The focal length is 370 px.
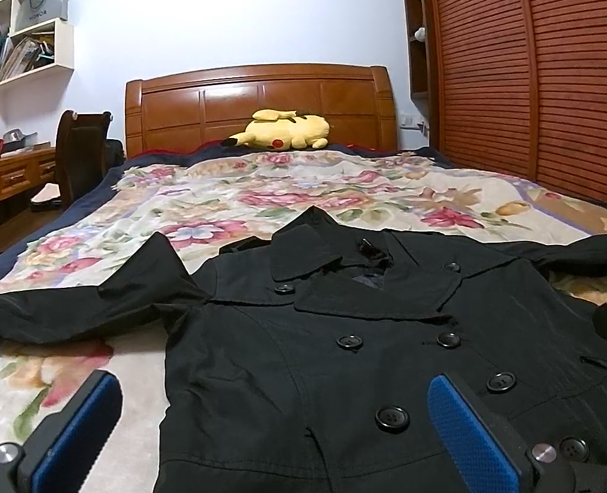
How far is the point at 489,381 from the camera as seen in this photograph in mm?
241

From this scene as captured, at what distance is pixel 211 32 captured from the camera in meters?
1.721

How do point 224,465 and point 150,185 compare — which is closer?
point 224,465

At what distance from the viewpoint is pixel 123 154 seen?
1.757 meters

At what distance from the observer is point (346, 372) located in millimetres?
283

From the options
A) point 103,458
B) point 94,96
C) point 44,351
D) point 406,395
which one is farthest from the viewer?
point 94,96

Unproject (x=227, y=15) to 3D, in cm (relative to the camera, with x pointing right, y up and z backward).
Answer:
(-39.2, 128.8, -170.5)

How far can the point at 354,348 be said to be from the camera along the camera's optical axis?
319 millimetres

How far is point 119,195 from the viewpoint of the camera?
1.177 meters

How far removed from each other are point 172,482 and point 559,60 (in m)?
1.282

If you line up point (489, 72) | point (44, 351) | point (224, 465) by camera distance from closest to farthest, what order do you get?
point (224, 465)
point (44, 351)
point (489, 72)

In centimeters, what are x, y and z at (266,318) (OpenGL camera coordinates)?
(-3.7, -7.3, -36.7)

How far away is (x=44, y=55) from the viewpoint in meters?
1.402

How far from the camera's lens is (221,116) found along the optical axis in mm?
1774

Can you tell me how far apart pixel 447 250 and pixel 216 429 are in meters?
0.405

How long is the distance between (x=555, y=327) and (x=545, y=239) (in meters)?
0.381

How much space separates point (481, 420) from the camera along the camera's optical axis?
3.16 inches

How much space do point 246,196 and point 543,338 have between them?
0.862 m

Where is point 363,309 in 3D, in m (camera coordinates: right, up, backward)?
(0.065, -0.067, -0.387)

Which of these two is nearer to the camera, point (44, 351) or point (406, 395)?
point (406, 395)

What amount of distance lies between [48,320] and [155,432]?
0.220 metres

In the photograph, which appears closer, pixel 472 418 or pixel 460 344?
pixel 472 418

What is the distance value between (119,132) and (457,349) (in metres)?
2.015
